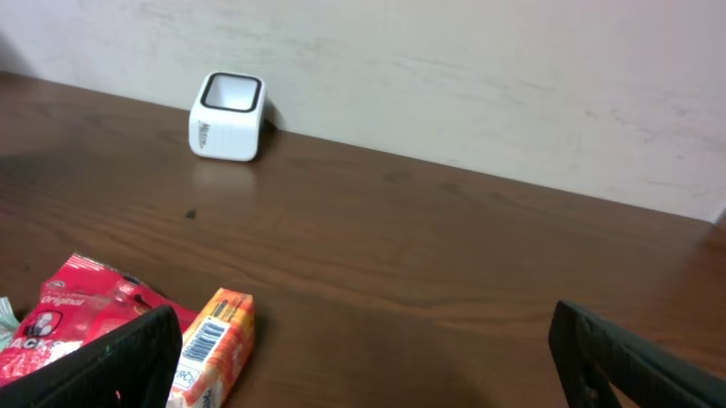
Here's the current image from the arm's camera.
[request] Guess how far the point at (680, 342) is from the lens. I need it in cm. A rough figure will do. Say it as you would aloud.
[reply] thirty-four centimetres
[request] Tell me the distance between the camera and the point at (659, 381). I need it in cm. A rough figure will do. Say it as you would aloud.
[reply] six centimetres
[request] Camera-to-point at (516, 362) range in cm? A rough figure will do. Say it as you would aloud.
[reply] twenty-nine centimetres
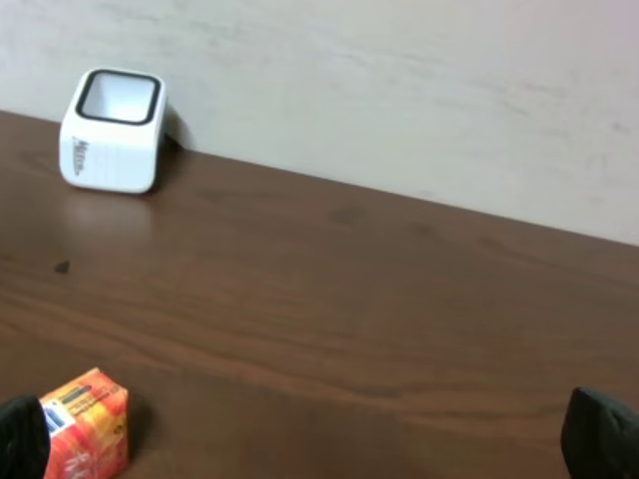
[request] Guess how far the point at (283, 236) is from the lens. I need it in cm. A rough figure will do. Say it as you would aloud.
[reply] forty-seven centimetres
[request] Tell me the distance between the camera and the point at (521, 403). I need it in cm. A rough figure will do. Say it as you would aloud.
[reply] thirty-four centimetres
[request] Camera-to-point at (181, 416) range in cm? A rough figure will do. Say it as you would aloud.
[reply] twenty-eight centimetres
